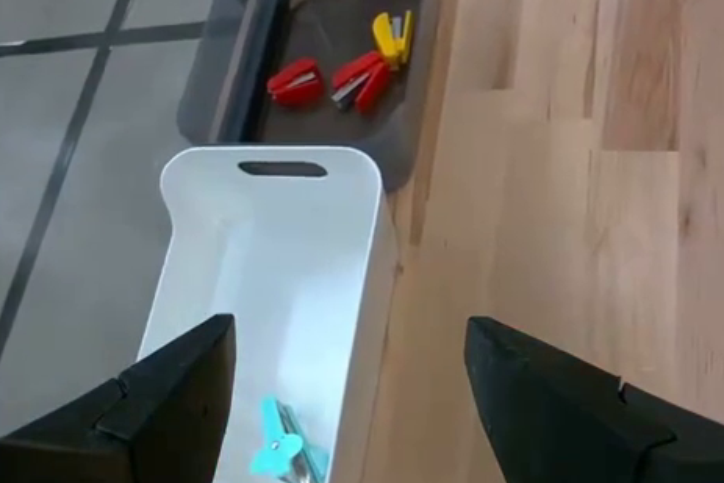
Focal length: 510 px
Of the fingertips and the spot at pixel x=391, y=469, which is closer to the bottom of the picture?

The spot at pixel x=391, y=469.

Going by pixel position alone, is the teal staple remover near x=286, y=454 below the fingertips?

Yes.

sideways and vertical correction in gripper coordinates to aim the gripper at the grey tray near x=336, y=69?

Right by 0.010 m; up by 0.061 m.

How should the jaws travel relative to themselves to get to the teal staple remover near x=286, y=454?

Left by 0.022 m; down by 0.128 m; forward by 0.115 m.

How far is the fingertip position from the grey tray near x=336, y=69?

0.316 m.

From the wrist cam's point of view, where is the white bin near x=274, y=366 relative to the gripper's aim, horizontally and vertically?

Left by 0.032 m; down by 0.117 m.

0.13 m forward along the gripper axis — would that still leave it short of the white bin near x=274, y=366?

Yes.

